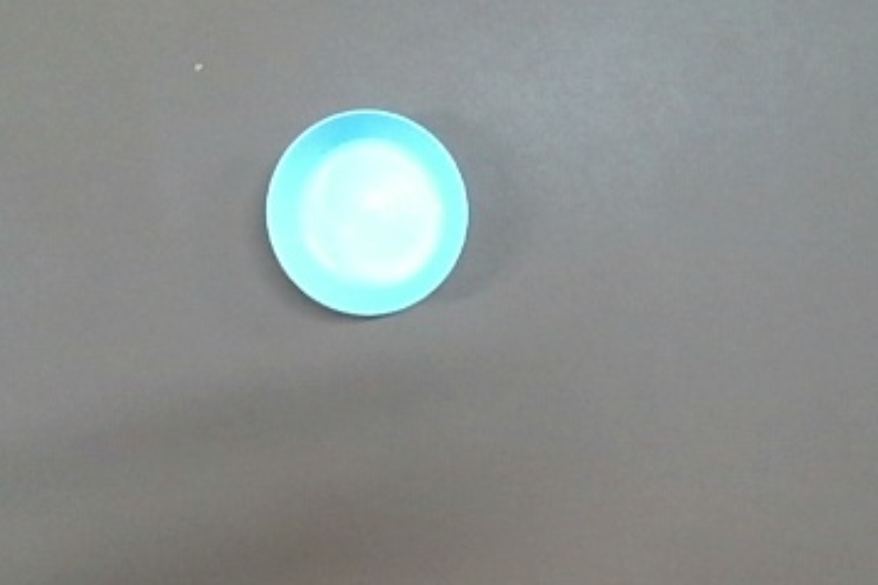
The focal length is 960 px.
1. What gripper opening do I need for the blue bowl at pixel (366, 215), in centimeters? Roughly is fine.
12 centimeters
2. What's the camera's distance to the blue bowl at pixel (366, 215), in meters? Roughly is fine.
0.60 meters
